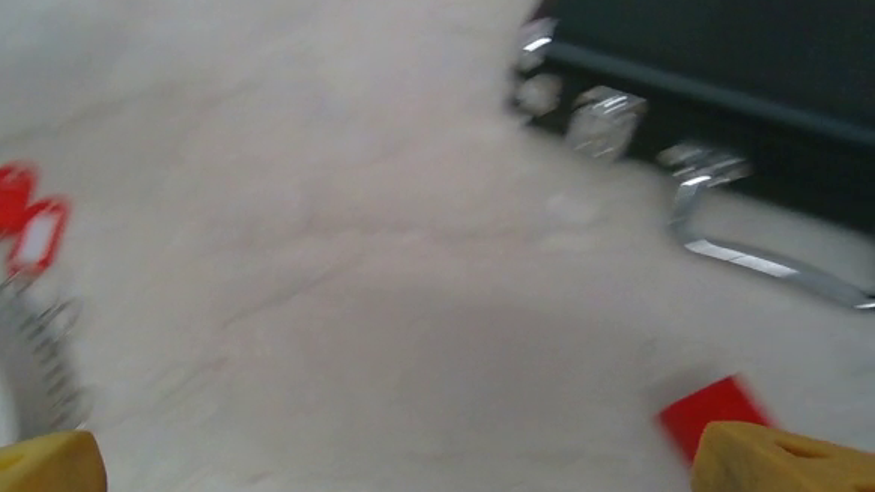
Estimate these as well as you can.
lateral move to align with the red-headed key at 35,250	Left by 0.19 meters
the red key at 11,187 offset from gripper (L/R)	Left by 0.21 meters
the red key at 11,187 distance along gripper axis	0.24 meters
end effector to the red-headed key at 35,250 axial	0.20 meters
